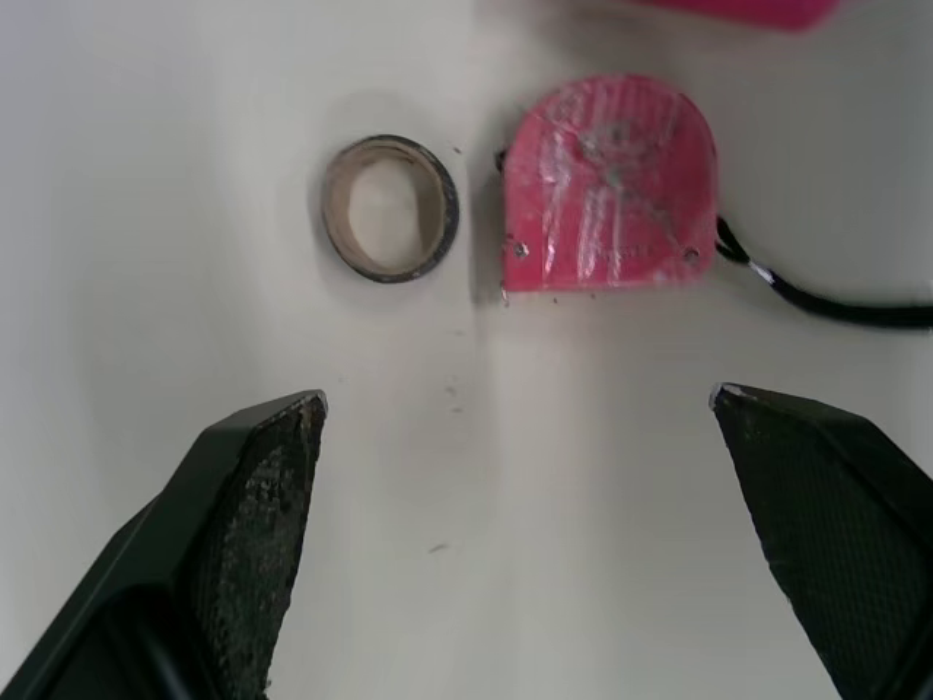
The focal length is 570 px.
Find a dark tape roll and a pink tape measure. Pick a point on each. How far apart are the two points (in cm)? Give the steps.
Dark tape roll: pixel (384, 146), depth ~ 16.1 cm
Pink tape measure: pixel (610, 161), depth ~ 14.8 cm
Gap across the image ~ 6.1 cm
Depth gap = 16.1 - 14.8 = 1.3 cm
Distance = sqrt(gap across the image**2 + depth gap**2) = sqrt(6.1**2 + 1.3**2) = 6.2 cm
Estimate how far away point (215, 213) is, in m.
0.171
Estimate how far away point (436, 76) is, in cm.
16.0
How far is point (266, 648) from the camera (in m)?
0.073
